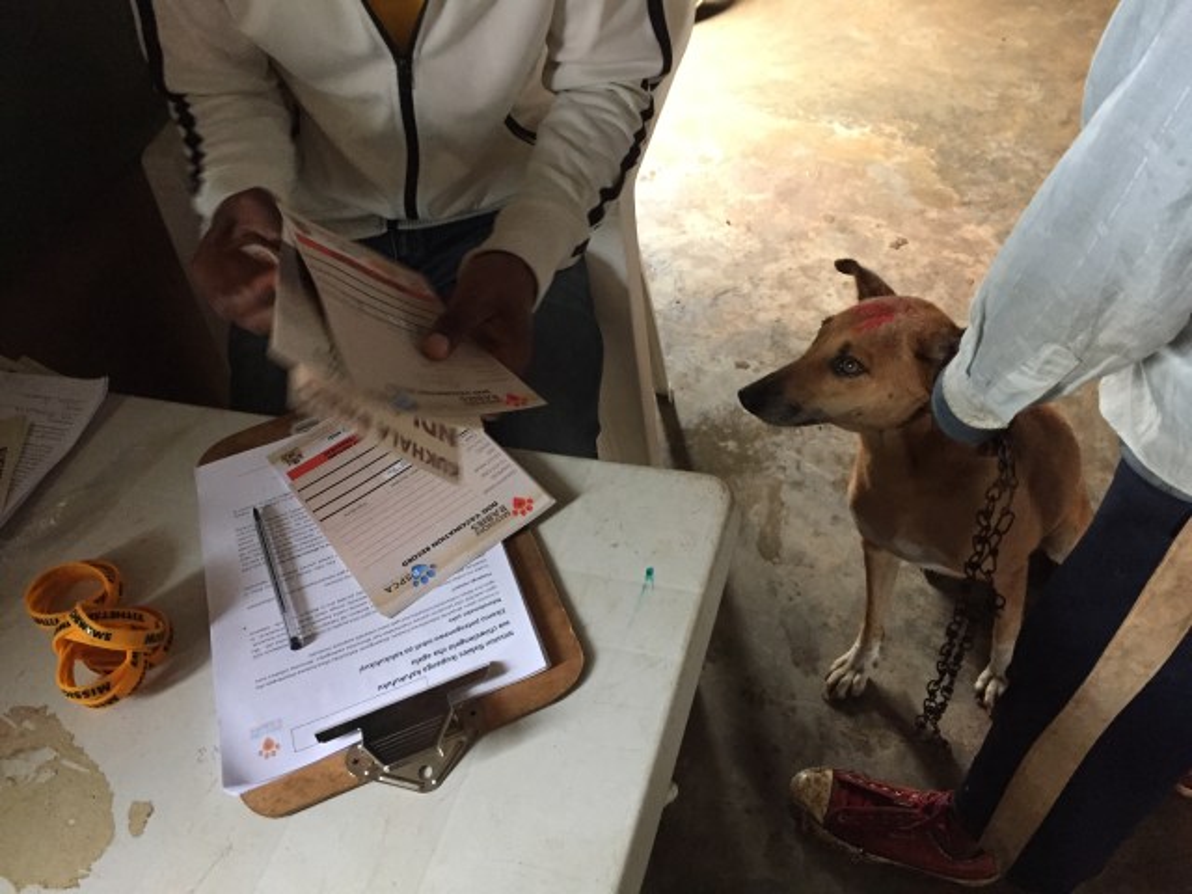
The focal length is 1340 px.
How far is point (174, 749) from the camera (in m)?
0.858
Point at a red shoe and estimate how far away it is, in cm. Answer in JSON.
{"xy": [891, 824], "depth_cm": 136.6}
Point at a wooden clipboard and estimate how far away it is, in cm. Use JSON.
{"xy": [475, 710], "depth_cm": 84.6}
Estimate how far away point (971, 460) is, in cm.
129.5
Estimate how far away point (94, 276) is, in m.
1.434
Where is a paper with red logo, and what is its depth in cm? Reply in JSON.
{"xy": [405, 509], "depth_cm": 96.4}
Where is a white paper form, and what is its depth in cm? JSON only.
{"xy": [330, 626], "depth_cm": 90.5}
